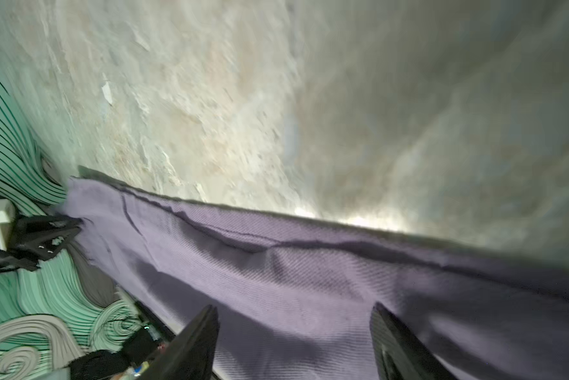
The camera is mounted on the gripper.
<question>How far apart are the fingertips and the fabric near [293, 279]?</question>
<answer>roughly 20 millimeters</answer>
